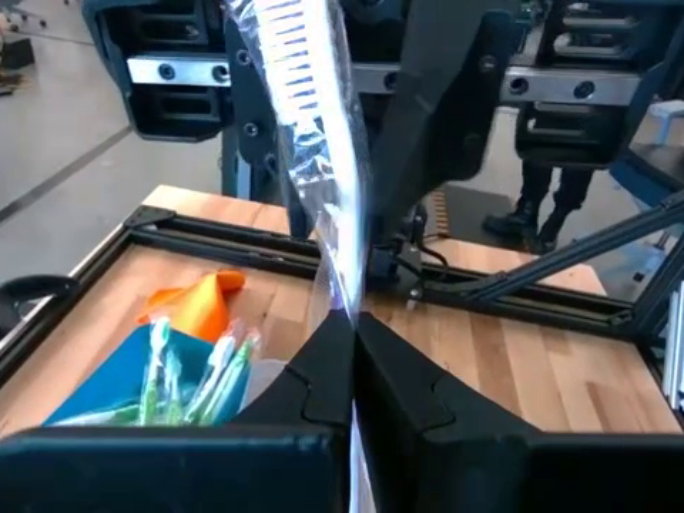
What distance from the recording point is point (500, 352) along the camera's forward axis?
0.597m

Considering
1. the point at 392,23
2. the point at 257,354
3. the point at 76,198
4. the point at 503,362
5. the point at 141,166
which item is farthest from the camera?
the point at 141,166

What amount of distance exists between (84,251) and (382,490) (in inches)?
87.79

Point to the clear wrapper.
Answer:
(345, 285)

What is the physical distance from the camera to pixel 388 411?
7.3 centimetres

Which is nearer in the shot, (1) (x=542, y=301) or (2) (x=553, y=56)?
(2) (x=553, y=56)

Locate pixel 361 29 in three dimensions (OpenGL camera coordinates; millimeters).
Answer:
(6, 78, -158)

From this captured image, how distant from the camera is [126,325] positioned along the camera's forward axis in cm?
53.4

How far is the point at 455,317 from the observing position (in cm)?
64.2

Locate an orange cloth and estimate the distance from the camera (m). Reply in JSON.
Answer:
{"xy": [198, 297], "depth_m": 0.492}

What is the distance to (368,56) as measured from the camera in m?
0.162

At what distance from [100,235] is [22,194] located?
60.3cm

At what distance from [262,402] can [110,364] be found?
413 millimetres

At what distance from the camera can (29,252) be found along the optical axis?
1.914m

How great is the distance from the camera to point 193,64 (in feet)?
0.536

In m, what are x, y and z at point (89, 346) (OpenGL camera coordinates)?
(-0.286, -0.103, -0.499)

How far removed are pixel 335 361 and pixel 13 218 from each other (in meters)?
2.578

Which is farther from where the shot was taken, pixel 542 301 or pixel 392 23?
pixel 542 301

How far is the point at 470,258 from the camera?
0.746 m
